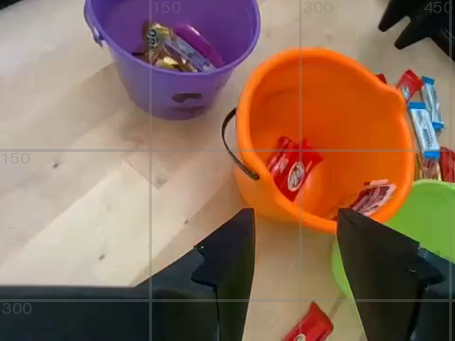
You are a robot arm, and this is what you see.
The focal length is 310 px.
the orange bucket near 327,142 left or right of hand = right
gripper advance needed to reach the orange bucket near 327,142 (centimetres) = 26
